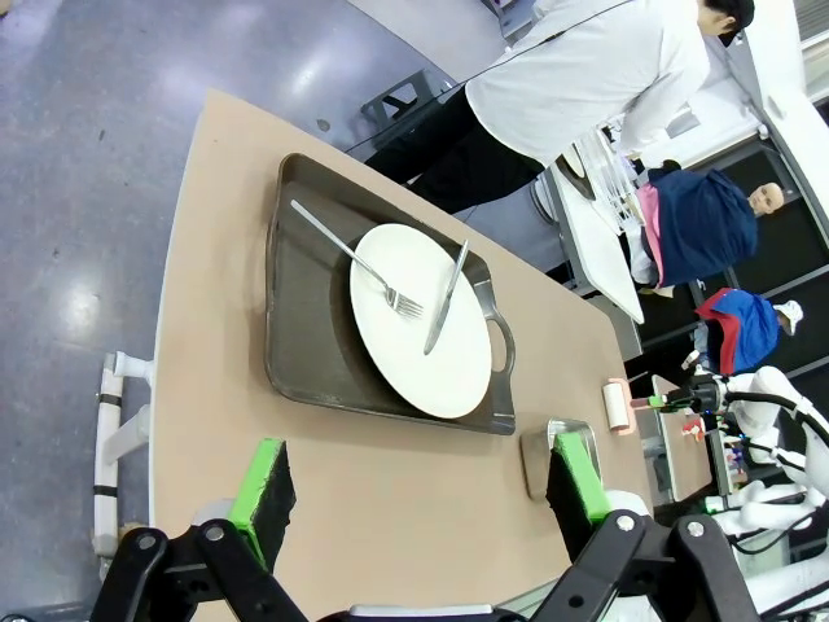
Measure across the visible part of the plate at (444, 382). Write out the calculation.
Real size ≈ 25.1 cm
Opposite edges: (377, 226), (463, 413)
Size in pixels = √((463 - 377)² + (413 - 226)²) = 206 px
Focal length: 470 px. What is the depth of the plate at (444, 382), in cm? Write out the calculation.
Depth = focal length × real size / size in pixels = 470 × 25.1 / 206 = 57.3 cm
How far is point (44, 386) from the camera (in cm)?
85.2
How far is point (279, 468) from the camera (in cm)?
12.8
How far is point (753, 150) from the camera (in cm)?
358.0
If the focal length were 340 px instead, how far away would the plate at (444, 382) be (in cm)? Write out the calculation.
Depth = focal length × real size / size in pixels = 340 × 25.1 / 206 = 41.4 cm
